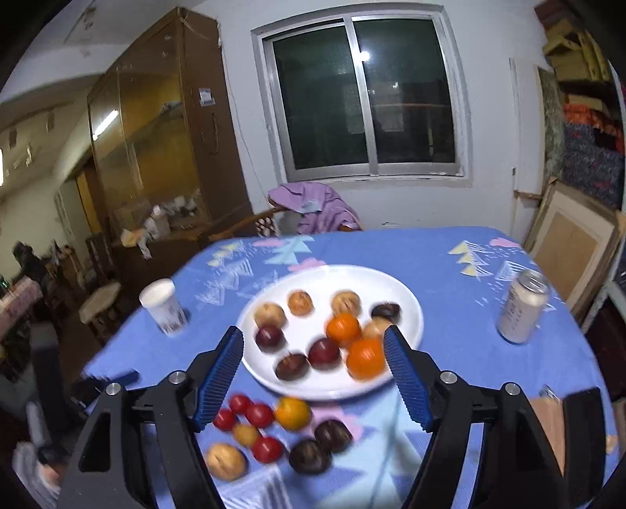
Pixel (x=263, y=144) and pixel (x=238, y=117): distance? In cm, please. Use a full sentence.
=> Between pixel (x=263, y=144) and pixel (x=238, y=117), the distance is 25.2 centimetres.
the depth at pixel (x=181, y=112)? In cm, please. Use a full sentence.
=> The depth of pixel (x=181, y=112) is 90.9 centimetres.
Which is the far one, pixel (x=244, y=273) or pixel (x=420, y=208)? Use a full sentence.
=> Of pixel (x=244, y=273) and pixel (x=420, y=208), the one farther from the camera is pixel (x=420, y=208).
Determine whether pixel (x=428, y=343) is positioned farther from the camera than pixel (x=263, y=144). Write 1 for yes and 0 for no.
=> 0
